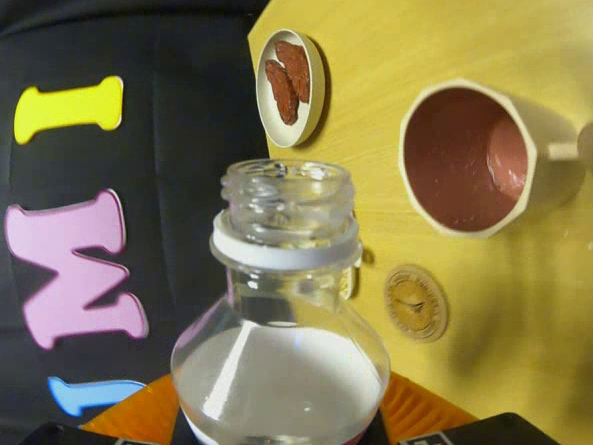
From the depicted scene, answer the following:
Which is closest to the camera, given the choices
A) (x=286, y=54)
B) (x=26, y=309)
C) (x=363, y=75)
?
(x=363, y=75)

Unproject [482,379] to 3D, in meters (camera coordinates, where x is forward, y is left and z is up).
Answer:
(0.241, -0.181, -0.169)

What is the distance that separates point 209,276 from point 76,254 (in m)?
0.301

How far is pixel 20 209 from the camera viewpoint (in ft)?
1.794

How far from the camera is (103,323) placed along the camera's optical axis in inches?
22.71

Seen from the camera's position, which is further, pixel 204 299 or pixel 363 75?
pixel 204 299

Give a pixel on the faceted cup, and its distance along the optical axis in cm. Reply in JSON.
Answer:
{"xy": [481, 156], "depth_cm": 19.0}

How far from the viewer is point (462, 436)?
64 millimetres

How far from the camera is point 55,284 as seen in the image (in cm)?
55.4

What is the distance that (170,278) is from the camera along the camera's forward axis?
643mm

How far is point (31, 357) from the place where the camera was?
49.6cm

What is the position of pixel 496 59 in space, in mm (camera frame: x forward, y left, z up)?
(184, -154, 143)

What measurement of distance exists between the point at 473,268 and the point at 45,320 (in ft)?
2.557

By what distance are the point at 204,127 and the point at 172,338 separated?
0.552m

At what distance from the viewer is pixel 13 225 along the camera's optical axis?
53.6cm

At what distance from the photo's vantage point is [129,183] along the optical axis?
0.645 m

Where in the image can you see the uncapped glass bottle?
(282, 358)

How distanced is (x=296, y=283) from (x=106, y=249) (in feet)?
2.184

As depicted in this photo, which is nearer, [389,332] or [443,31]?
[443,31]
